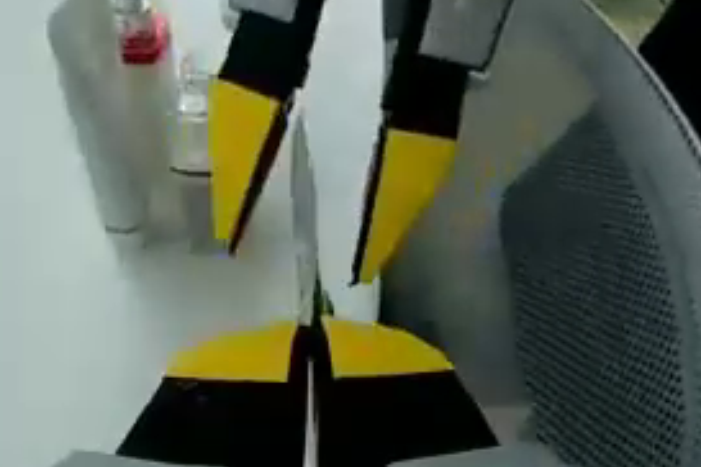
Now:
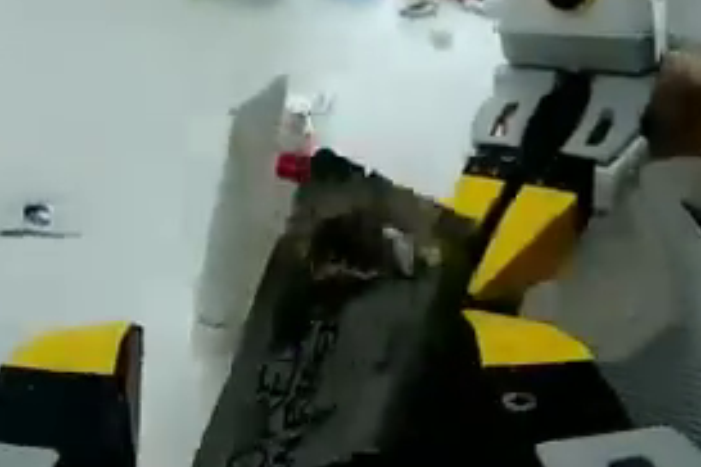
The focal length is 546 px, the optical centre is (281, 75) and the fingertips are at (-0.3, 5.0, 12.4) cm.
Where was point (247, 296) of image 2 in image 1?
[146, 195]
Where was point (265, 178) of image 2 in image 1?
[116, 69]
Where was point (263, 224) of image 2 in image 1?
[129, 118]
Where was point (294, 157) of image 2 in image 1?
[139, 40]
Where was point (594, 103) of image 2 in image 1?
out of view
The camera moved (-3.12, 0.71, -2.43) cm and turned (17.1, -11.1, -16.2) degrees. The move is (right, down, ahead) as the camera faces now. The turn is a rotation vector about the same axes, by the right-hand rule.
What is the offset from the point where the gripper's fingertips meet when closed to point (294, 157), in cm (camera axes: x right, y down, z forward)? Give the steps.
Match in image 1: (139, 40)
Lens distortion: small
Without the rotation = (139, 40) rotated by (-17.1, 11.1, 16.2) degrees = (238, 179)
Disparity in x = 238 - 294 = -56 px
Pixels from centre = 238 - 281 = -43 px
Depth = (focal length × move right - pixels from centre × move ahead) / disparity = (546 × (-3.12) - (-43) × (-2.43)) / (-56) = (-1703.52 - 104.49) / (-56) = -1808.01 / (-56) = 32.3 cm
Right of the camera = (x - centre x) × depth / focal length = (294 - 281) × 32.3 / 546 = 0.8 cm
Down from the camera = (y - centre y) × depth / focal length = (157 - 75) × 32.3 / 546 = 4.9 cm
Offset = (right, down, depth) - fingertips = (0.8, 4.9, 32.3) - (-0.3, 5.0, 12.4) = (1.1, -0.1, 19.9) cm
Between the fingers? no
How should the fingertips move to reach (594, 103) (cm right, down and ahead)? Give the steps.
Match in image 1: out of view, so can't triangulate
Depth by eye ≈ 20.2 cm
Right of the camera ≈ 13.1 cm
Down from the camera ≈ 1.2 cm
Offset = (right, down, depth) - fingertips = (13.1, 1.2, 20.2) - (-0.3, 5.0, 12.4) = (13.4, -3.8, 7.8) cm
Between the fingers? no
